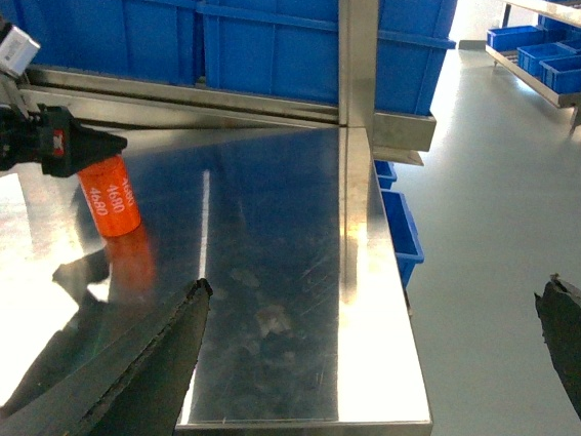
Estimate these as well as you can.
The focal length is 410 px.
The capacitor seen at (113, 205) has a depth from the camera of 45.4 centimetres.
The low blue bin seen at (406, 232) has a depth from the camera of 121.4 centimetres.
